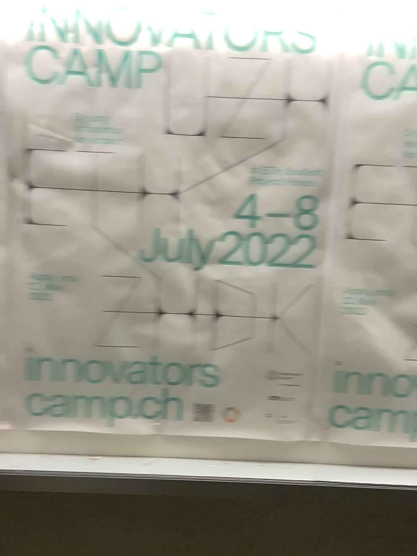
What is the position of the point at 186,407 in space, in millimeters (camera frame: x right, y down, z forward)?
(-65, 379, 1890)

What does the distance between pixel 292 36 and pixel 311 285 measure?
673 mm

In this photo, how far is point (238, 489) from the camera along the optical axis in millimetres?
1818

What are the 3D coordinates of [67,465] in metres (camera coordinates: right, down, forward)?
(-0.40, 0.54, 1.84)

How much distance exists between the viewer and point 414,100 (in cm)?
176

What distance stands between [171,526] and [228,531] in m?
0.18

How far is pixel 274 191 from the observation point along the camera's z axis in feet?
5.92

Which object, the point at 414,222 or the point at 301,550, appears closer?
the point at 414,222

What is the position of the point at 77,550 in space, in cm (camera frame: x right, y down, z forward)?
(-41, 84, 199)

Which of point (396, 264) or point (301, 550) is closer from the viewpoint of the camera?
point (396, 264)

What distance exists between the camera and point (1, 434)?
190cm

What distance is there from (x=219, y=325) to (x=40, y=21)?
95 cm

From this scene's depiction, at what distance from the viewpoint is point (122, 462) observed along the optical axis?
1.88m

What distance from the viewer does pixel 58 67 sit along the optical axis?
5.76ft

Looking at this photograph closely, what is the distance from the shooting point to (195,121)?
1778mm

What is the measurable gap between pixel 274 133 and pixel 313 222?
265 mm

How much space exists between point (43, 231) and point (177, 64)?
1.92ft

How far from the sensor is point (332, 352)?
1.86 meters

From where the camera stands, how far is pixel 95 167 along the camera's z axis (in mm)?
1788

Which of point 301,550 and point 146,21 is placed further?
point 301,550

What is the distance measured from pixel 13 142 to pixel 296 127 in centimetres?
77
